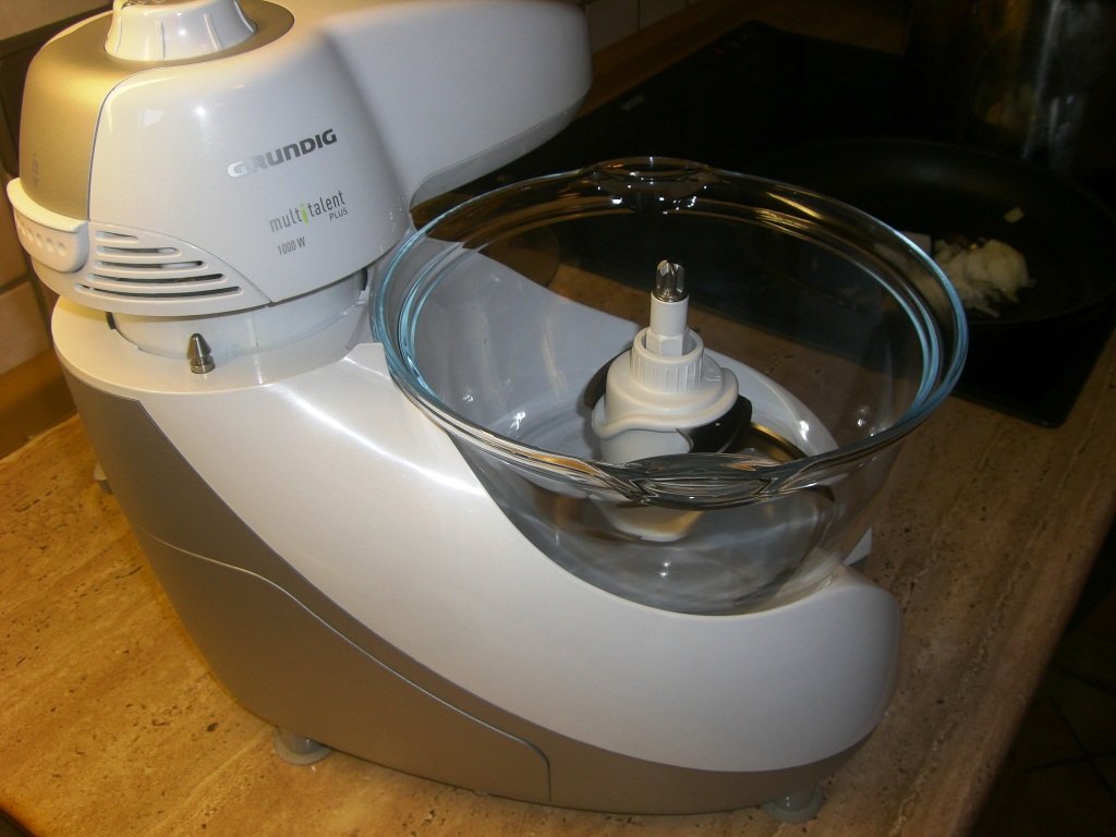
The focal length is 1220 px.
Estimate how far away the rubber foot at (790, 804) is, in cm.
53.9
